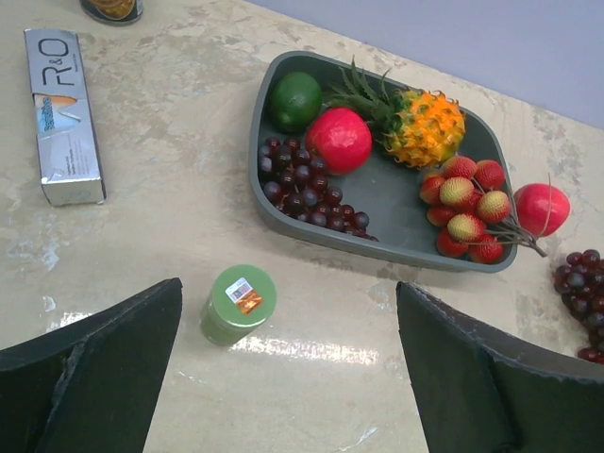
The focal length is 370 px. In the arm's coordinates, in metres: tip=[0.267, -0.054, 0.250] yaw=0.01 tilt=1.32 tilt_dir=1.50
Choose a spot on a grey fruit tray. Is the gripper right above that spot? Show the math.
Grey fruit tray: pixel (382, 189)
Where the gripper would land: (220, 361)
Error right in the image: about 0.194 m
Error up in the image: about 0.227 m
Image right, in the arm's axes = (cos(yaw), sin(yaw)) = (cos(0.01), sin(0.01)) = (1.000, 0.010)
Image up, in the arm's axes = (-sin(yaw), cos(yaw)) = (-0.010, 1.000)
Move = error right * image right + error up * image up = 0.194 * (1.000, 0.010) + 0.227 * (-0.010, 1.000) = (0.192, 0.229) m
Target = tip + move = (0.267, -0.054) + (0.192, 0.229) = (0.459, 0.175) m
Length of the move = sqrt(0.192^2 + 0.229^2) = 0.299 m
Lined up (within 0.02 m)? 0.299 >= 0.02, so no
